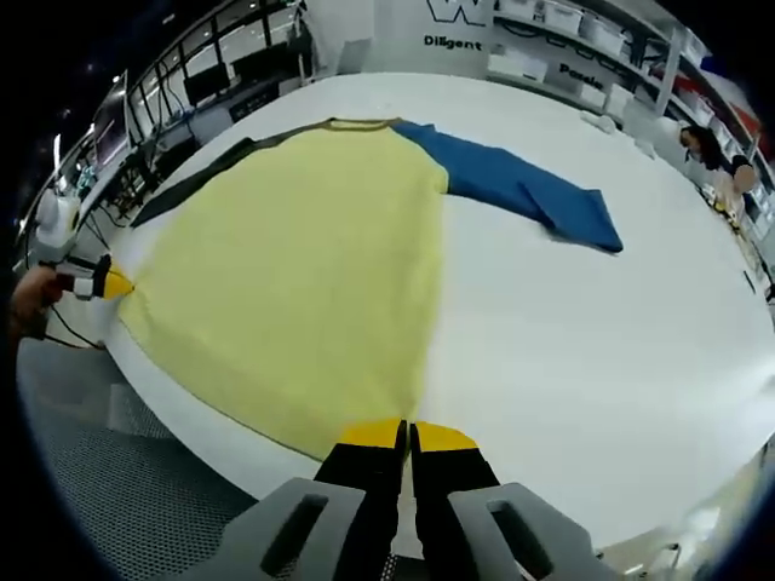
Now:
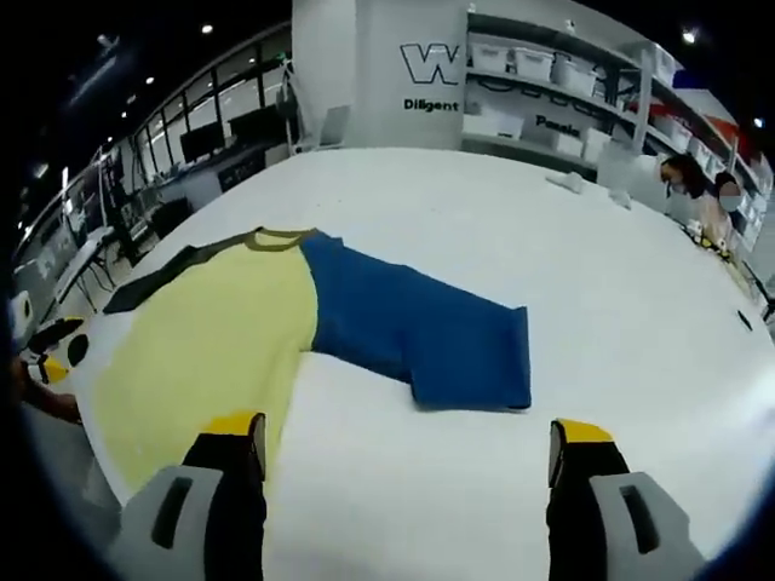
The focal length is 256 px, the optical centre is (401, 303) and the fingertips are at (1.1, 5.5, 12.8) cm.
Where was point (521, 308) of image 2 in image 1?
[594, 190]
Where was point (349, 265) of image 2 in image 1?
[450, 143]
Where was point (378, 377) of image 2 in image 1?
[513, 214]
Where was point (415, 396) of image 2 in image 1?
[552, 228]
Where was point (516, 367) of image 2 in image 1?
[606, 224]
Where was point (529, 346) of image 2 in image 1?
[609, 214]
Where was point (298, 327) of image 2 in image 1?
[429, 177]
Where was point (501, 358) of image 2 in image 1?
[595, 217]
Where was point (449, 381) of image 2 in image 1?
[569, 223]
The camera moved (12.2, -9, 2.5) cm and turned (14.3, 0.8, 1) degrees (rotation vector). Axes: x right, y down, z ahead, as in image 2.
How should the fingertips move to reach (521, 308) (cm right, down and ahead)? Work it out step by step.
Same point in image 1: (594, 190)
Lens distortion: too large to triangulate
Estimated depth ≈ 24.1 cm
Right of the camera ≈ 12.2 cm
Down from the camera ≈ 0.5 cm
From the fingertips = (right, down, depth) − fingertips = (12.2, 0.5, 24.1) − (1.1, 5.5, 12.8) = (11.1, -5.0, 11.3) cm
Between the fingers? no
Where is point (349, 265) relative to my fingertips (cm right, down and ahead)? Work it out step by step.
Same point in image 1: (450, 143)
Lens distortion: too large to triangulate
Estimated depth ≈ 30.6 cm
Right of the camera ≈ -6.4 cm
Down from the camera ≈ -4.6 cm
From the fingertips = (right, down, depth) − fingertips = (-6.4, -4.6, 30.6) − (1.1, 5.5, 12.8) = (-7.5, -10.1, 17.8) cm
Between the fingers? no
